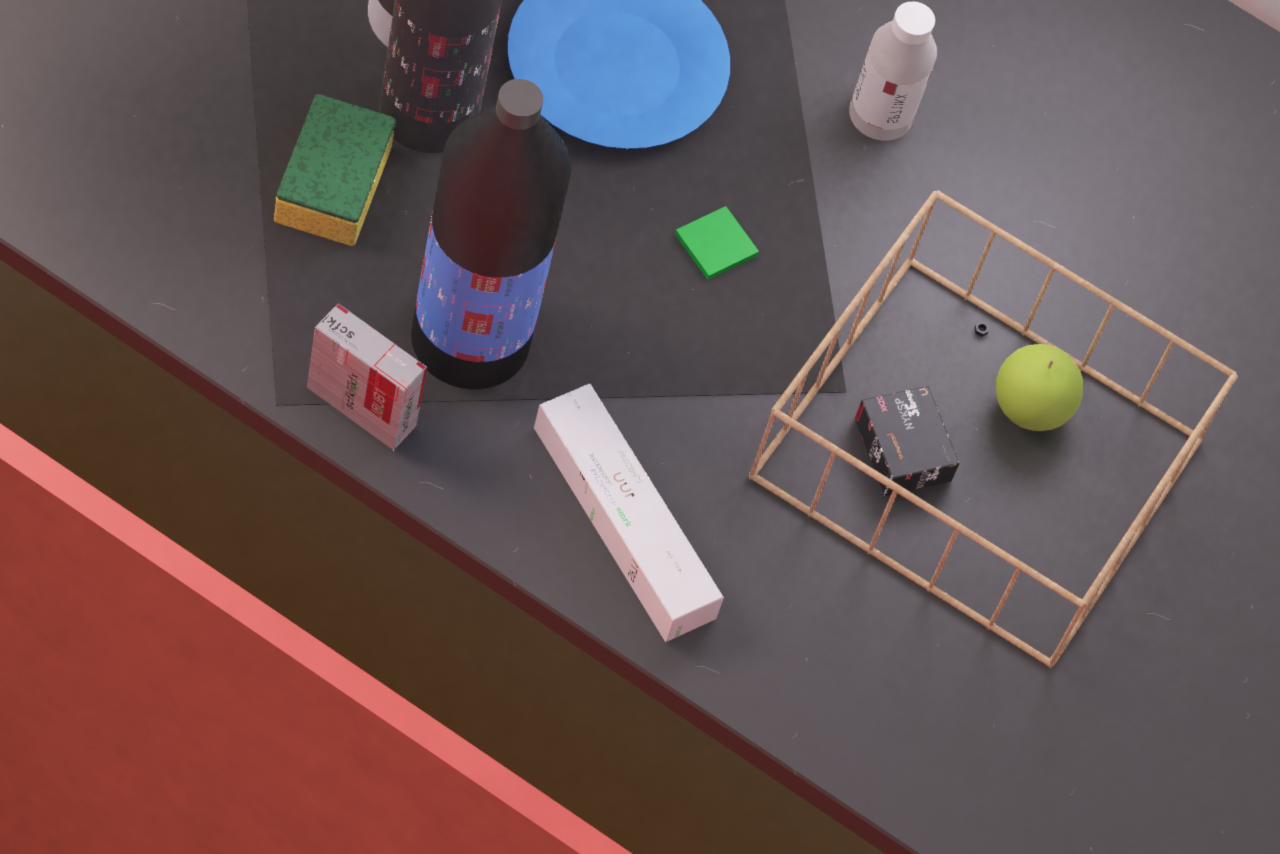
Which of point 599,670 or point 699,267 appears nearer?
point 699,267

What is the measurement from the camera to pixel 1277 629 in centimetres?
274.4

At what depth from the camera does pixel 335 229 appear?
2.773 meters

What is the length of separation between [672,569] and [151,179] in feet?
1.632

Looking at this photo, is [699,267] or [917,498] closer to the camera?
[917,498]

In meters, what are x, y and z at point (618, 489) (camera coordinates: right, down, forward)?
(-0.015, 0.044, 2.681)

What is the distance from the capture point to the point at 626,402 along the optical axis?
2.758 metres

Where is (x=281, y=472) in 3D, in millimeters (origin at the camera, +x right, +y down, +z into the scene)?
(-338, 43, 3553)

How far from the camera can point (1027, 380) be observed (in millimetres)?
2753

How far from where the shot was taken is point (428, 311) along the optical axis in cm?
268.8

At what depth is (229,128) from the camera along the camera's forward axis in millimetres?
2825

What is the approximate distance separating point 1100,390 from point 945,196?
0.194m

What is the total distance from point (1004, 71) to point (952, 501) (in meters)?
0.393

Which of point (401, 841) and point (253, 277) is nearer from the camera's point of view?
point (401, 841)

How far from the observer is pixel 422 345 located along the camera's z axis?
8.952 feet

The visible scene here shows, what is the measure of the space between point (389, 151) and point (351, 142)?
0.048m

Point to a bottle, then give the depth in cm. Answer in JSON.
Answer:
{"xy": [490, 241], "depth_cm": 257.1}

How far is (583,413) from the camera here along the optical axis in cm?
270.7
